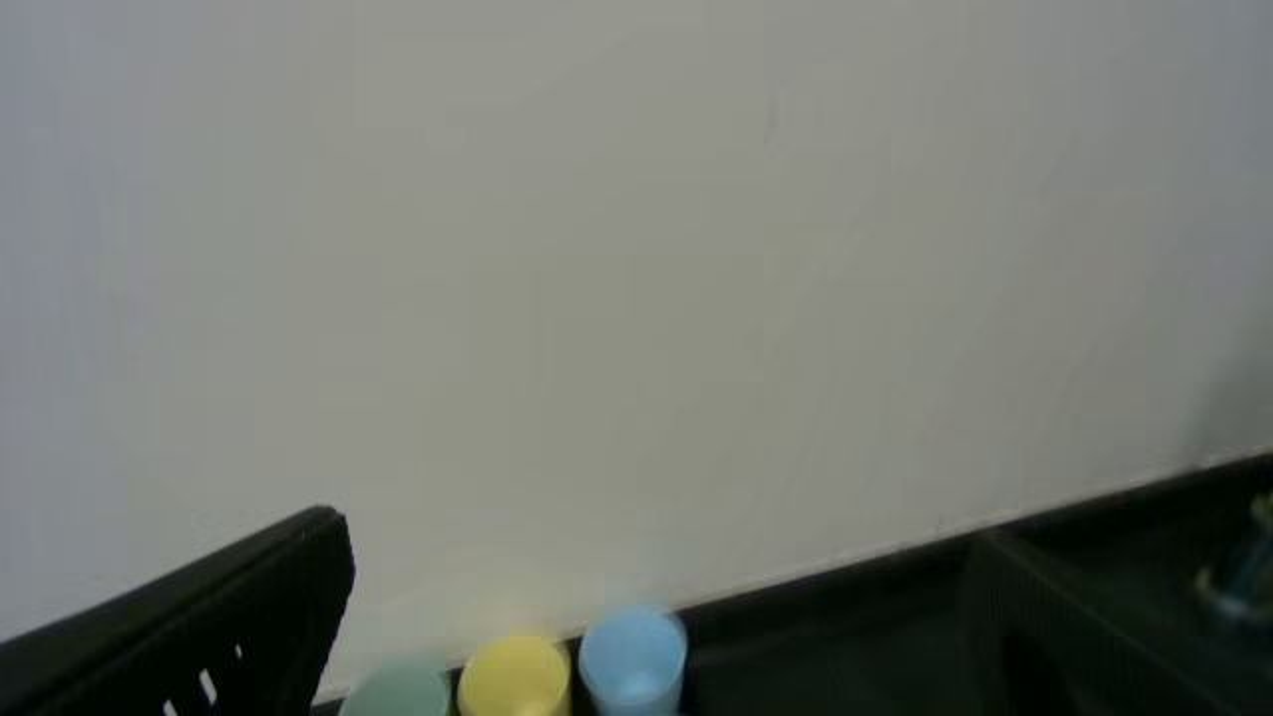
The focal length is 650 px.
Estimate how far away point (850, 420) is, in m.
0.482
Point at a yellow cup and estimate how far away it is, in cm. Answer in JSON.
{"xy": [514, 679], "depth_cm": 46.9}
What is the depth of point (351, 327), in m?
0.366
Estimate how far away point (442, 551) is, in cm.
45.0
